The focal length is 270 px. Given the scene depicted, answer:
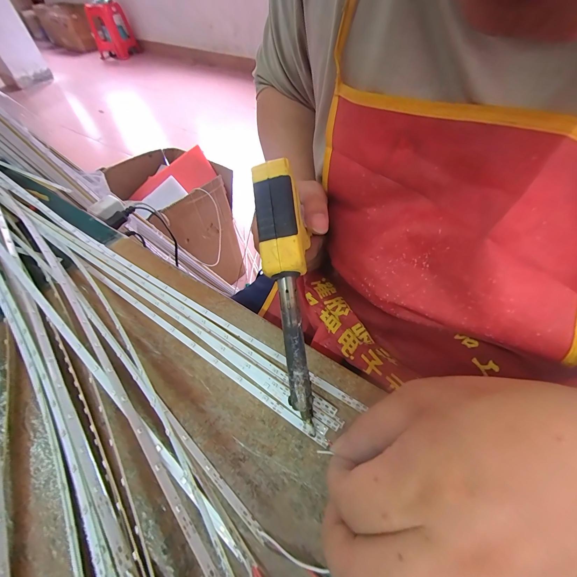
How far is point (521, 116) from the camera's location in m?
0.146

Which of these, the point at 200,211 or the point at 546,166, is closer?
the point at 546,166

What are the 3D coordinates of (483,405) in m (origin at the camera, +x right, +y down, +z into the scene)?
(0.085, 0.051, 0.119)

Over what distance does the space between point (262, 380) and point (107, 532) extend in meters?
0.115

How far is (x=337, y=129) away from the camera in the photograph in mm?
232

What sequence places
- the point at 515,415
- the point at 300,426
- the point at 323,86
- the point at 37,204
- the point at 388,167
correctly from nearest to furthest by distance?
the point at 515,415, the point at 300,426, the point at 388,167, the point at 323,86, the point at 37,204

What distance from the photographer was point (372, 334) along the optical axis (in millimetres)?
256

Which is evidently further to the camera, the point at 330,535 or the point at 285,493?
the point at 285,493

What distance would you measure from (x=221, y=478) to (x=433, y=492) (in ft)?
0.413

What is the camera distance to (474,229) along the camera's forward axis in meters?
0.162

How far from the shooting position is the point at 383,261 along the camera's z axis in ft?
0.672

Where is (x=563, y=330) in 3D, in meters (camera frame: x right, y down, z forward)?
(0.171, 0.026, 0.171)

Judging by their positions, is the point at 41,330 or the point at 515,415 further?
the point at 41,330

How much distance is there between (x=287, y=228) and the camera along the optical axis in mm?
179

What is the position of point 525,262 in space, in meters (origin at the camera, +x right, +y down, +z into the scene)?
(0.141, -0.015, 0.163)

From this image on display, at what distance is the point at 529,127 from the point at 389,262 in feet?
0.335

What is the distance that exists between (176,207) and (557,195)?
84.4cm

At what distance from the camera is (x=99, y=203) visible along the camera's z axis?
17.33 inches

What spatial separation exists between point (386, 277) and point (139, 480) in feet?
0.698

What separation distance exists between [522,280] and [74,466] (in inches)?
11.56

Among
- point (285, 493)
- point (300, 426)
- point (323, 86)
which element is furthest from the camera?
point (323, 86)

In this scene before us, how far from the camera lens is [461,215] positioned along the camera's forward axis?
16.9 centimetres

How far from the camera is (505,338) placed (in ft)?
0.580
